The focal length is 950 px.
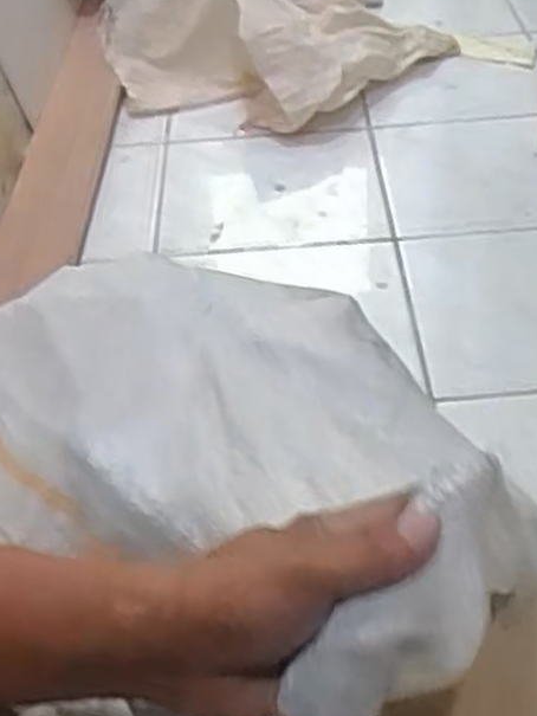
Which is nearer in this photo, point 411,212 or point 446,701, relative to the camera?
point 446,701

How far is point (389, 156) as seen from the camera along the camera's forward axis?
1286 millimetres

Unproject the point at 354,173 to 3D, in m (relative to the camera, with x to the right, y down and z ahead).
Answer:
(0.113, -0.241, 1.248)

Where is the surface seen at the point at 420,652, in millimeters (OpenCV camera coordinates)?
(63, 122, 383)

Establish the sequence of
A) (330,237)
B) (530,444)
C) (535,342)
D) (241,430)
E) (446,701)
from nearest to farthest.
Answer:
1. (446,701)
2. (241,430)
3. (530,444)
4. (535,342)
5. (330,237)

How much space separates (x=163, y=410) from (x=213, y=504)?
119mm

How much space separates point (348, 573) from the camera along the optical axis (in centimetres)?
36.7

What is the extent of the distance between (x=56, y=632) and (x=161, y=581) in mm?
47

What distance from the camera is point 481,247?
46.06 inches

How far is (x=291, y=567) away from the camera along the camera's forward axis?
361mm

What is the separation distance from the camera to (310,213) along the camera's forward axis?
1.226 meters

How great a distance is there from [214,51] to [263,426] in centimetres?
97.0

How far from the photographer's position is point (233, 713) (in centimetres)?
39.3

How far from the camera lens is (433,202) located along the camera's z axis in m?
1.211

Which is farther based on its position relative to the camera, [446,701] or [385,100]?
[385,100]

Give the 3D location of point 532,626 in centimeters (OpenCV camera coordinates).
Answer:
(14.5, 14.7, 50.7)

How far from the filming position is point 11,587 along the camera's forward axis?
1.266 feet

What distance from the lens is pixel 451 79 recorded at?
148.5 centimetres

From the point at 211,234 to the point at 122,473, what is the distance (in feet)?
2.043

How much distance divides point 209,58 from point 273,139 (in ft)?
0.643

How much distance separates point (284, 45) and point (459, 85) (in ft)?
0.958

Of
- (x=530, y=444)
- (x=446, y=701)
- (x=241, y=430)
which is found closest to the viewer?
(x=446, y=701)

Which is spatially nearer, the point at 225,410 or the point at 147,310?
the point at 225,410
